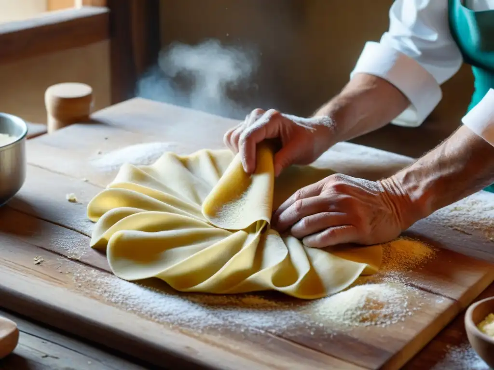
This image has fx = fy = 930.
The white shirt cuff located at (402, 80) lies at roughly 143 centimeters from the camera.
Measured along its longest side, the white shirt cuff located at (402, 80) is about 15 centimeters.
